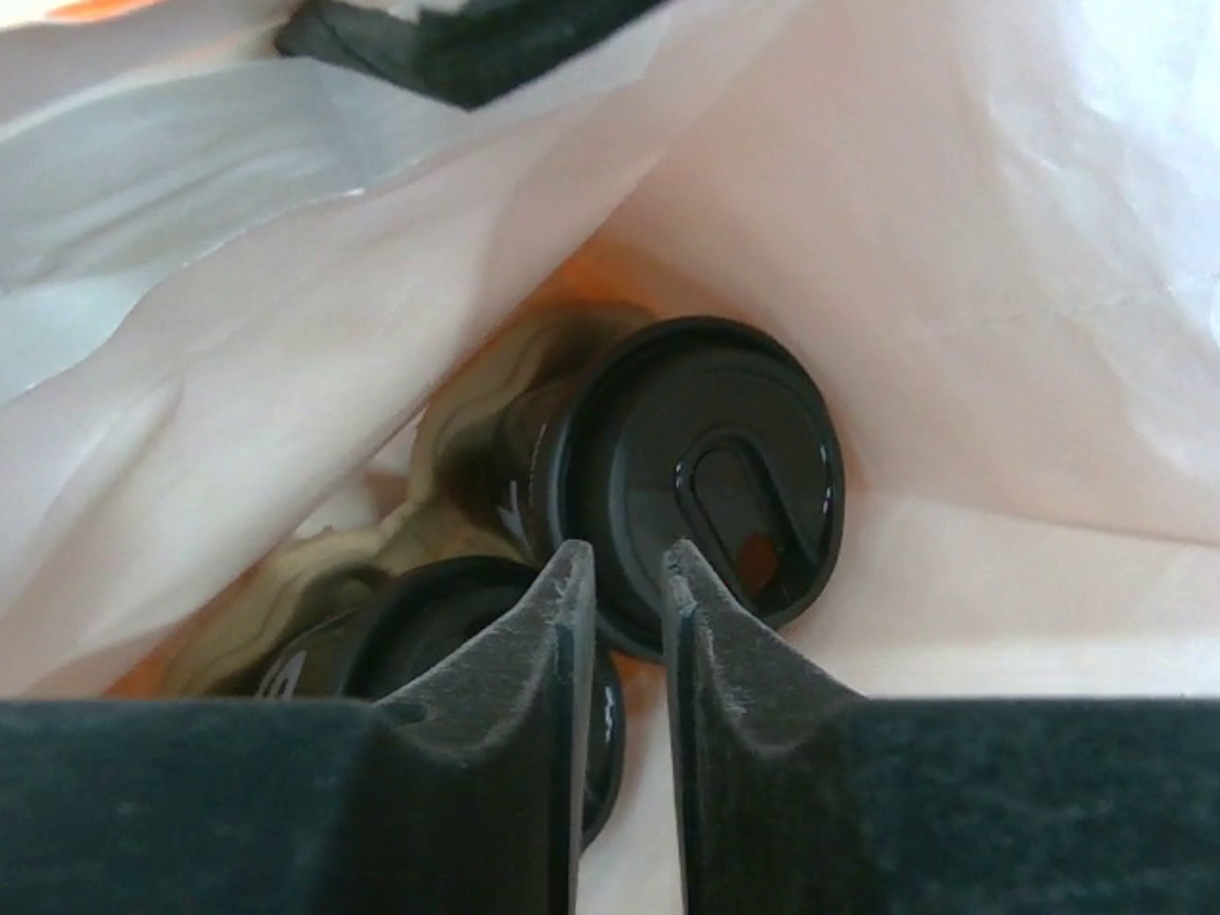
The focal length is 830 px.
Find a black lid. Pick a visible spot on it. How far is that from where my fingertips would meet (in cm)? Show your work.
Where the fingertips would meet: pixel (627, 555), depth ≈ 15.0 cm
Black lid: pixel (691, 443), depth ≈ 19.4 cm
Forward = object depth − fingertip depth = 19.4 − 15.0 = 4.4 cm
Right of the fingertips ≈ 1.4 cm
Down from the fingertips ≈ -2.2 cm
Straight-line distance = √(forward² + right² + down²) = √(4.4² + 1.4² + (-2.2)²) = 5.1 cm
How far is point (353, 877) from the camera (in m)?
0.033
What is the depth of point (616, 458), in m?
0.188
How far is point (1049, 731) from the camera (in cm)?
3.3
